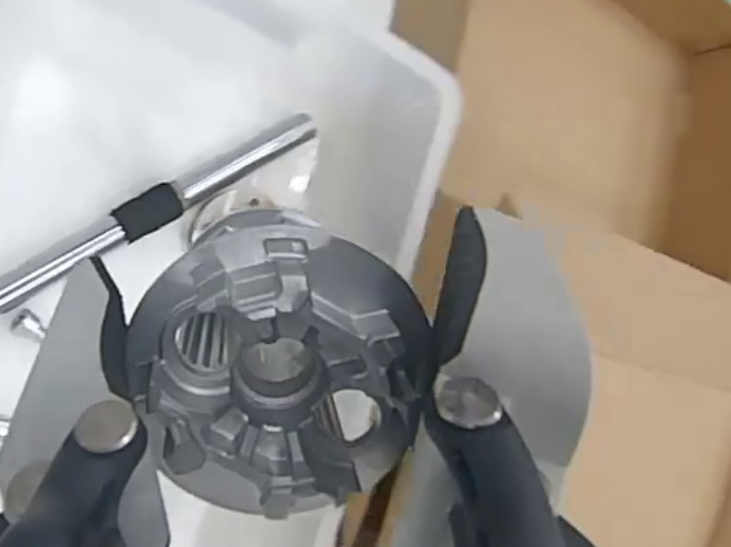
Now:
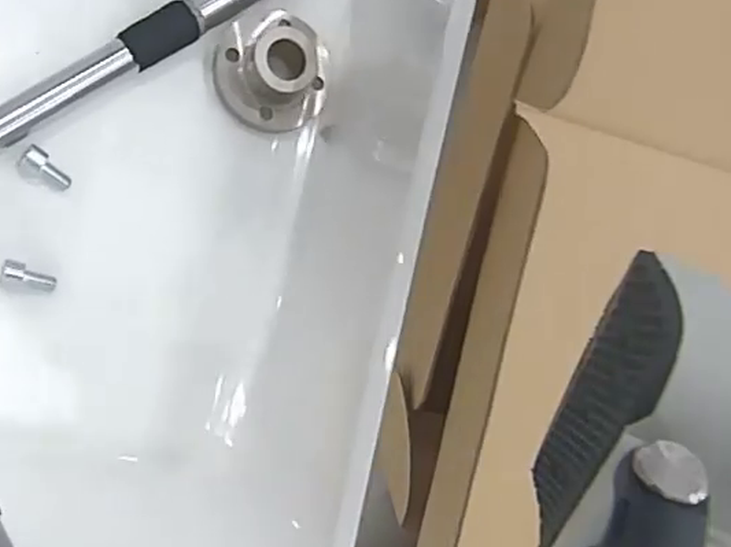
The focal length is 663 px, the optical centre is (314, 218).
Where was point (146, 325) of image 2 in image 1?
hidden
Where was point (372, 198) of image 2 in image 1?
hidden
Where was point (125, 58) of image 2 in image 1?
[117, 234]
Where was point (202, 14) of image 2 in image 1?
[185, 196]
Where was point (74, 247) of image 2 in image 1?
hidden
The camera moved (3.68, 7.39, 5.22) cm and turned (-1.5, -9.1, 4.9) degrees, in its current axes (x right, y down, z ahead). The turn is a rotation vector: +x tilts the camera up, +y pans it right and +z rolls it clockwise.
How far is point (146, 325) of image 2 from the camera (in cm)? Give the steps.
In image 1: hidden, so can't triangulate
Depth by eye ≈ 29.5 cm
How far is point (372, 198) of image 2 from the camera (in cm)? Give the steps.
In image 1: hidden, so can't triangulate
Depth by eye ≈ 26.0 cm
